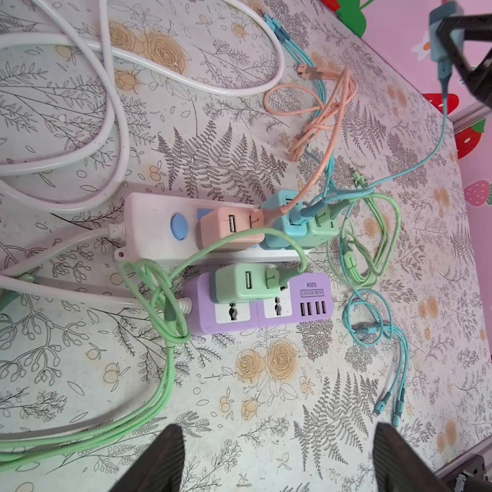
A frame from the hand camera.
(1) Does the green adapter at 237,284 fall short of being as far from the camera as the purple power strip at 309,305?
Solution: Yes.
(2) If the gripper always grabs whichever remaining object is closest to the camera, would it grab the purple power strip at 309,305 earlier than the green adapter at 237,284?
Solution: No.
(3) If the white power strip at 151,220 were pushed straight toward the green adapter at 237,284, which way would it move from the camera's view, right or left?
Solution: Right.
(4) If the white power strip at 151,220 is struck on the side facing away from the purple power strip at 309,305, which way does it get knocked from the camera's view, left or right?
Solution: Right.
